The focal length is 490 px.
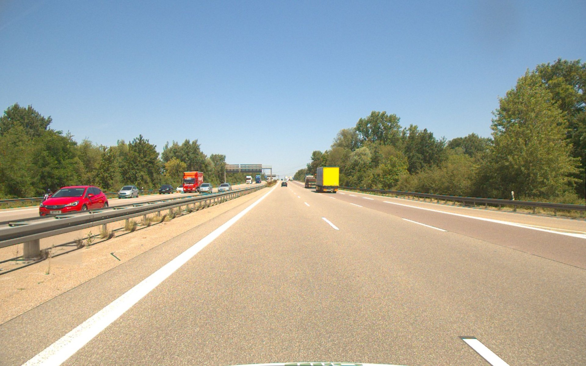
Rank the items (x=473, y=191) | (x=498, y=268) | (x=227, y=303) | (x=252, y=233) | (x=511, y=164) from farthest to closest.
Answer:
1. (x=473, y=191)
2. (x=511, y=164)
3. (x=252, y=233)
4. (x=498, y=268)
5. (x=227, y=303)

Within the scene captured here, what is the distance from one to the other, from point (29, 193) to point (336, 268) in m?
57.0

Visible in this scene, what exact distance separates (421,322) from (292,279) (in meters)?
2.82

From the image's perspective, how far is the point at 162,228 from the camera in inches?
657

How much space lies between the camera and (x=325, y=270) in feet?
28.7

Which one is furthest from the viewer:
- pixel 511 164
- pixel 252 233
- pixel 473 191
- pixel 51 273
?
pixel 473 191

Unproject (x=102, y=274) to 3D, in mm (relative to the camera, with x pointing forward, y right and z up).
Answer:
(8242, -3269, -1501)

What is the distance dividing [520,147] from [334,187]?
43145 millimetres

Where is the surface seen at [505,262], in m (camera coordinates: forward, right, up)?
(9.98, 4.21, -1.60)

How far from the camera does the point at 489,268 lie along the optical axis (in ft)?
30.6

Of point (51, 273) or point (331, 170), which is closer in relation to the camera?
point (51, 273)

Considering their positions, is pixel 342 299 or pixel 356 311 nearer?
pixel 356 311

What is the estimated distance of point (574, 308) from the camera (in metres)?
6.29

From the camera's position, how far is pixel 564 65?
7995 cm

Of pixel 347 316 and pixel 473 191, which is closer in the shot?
pixel 347 316

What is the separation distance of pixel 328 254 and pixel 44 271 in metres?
5.53

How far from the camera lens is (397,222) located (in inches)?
802

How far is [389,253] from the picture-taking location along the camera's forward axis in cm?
1099

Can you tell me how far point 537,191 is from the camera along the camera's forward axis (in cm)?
3949

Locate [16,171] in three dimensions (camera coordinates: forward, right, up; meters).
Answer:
(52.94, -30.26, 0.87)

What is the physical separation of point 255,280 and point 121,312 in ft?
8.14

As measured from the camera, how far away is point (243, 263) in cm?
938

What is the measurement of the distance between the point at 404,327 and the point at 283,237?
8.97 metres
